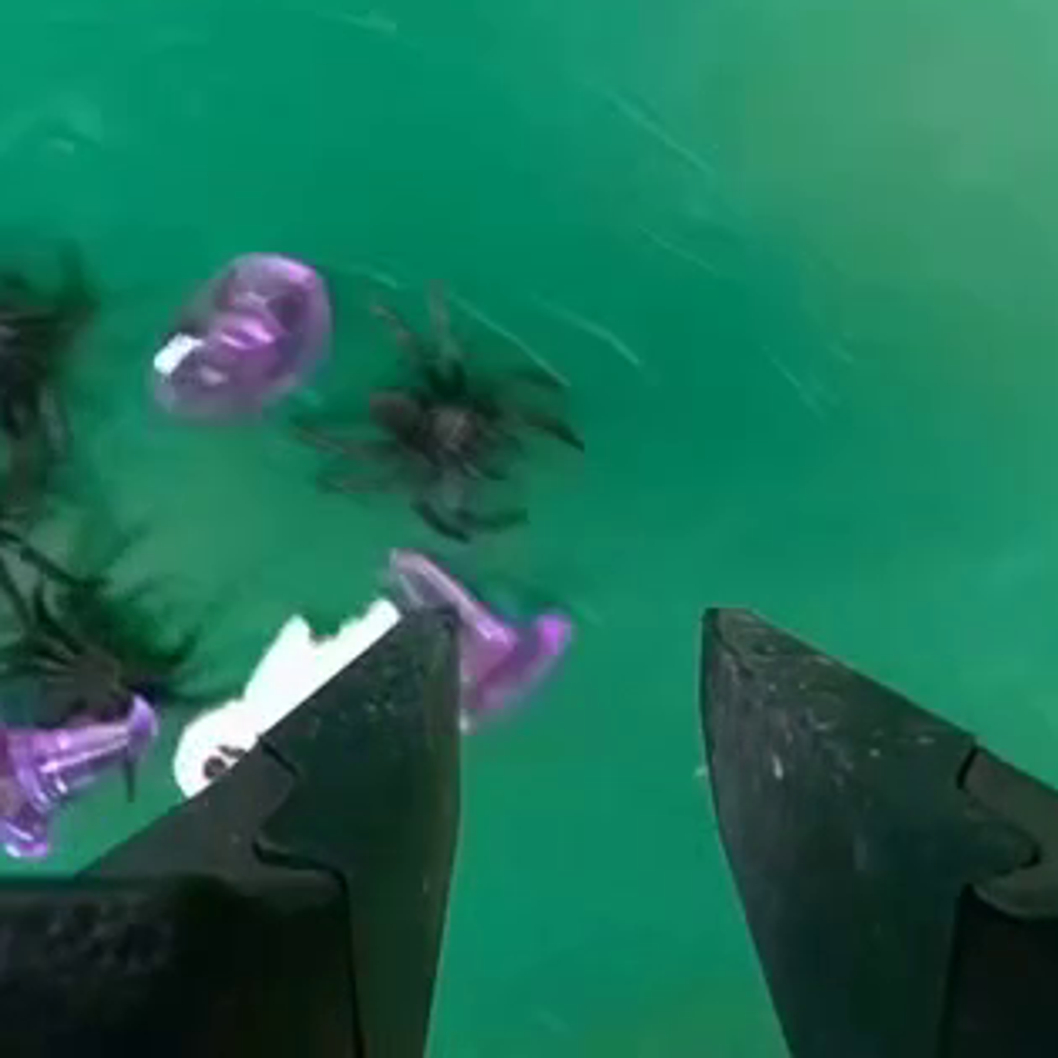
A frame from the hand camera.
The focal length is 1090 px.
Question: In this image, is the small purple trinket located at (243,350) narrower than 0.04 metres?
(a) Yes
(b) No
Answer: a

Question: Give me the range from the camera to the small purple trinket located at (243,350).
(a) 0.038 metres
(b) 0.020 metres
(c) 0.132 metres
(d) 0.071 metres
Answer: c

